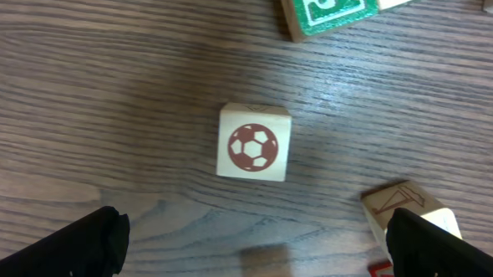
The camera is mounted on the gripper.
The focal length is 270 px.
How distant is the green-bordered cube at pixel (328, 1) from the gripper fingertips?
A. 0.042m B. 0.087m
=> B
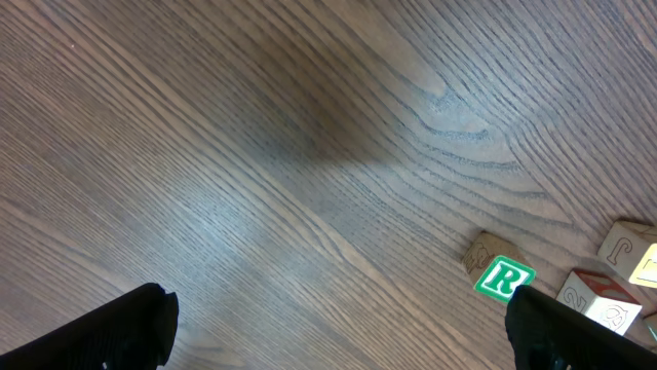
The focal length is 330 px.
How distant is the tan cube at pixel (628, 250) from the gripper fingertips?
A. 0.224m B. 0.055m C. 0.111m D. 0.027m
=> A
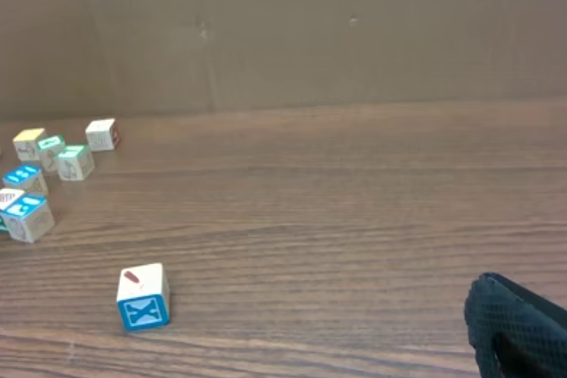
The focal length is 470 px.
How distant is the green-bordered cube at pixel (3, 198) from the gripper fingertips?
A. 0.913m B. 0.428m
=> B
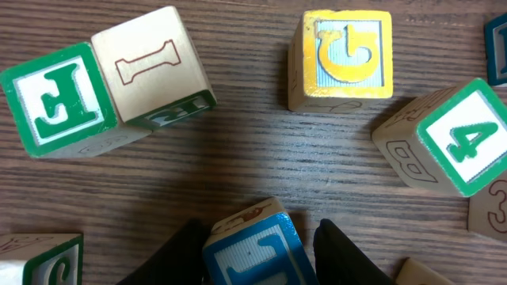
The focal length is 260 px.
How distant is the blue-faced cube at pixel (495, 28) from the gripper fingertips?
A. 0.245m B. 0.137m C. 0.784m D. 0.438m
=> B
